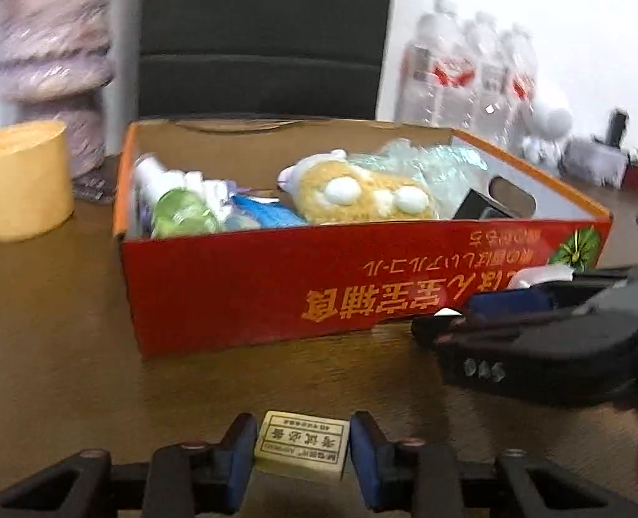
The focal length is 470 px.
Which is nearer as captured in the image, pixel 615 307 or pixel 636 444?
pixel 615 307

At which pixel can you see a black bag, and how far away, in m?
(266, 2), 0.407 m

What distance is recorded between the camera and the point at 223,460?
9.9 centimetres

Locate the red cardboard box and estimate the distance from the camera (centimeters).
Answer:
[284,288], 22.7 centimeters

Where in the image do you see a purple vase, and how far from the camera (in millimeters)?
[55, 45], 354 millimeters

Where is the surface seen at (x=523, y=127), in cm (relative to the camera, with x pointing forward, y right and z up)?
(66.0, 31.8, 21.1)

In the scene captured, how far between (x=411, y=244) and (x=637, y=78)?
0.81m

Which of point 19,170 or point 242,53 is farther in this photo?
point 242,53

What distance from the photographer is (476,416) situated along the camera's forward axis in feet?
0.69

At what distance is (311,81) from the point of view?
460 millimetres

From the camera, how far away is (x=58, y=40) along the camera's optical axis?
35.5cm

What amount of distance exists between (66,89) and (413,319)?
37.6 cm

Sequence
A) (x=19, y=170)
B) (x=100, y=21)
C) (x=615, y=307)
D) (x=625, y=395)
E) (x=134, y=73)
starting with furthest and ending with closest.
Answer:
(x=134, y=73) > (x=100, y=21) > (x=19, y=170) > (x=615, y=307) > (x=625, y=395)

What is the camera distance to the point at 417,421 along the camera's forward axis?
0.678 ft

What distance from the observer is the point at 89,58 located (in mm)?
391

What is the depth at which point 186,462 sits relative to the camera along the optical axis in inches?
3.48

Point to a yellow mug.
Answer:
[17,189]

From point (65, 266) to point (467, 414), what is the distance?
274mm

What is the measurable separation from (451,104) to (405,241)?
43.1 centimetres

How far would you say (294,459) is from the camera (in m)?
0.14

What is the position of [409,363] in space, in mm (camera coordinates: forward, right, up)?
(243, 49, -56)

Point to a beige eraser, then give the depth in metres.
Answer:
(304, 450), 0.140 metres
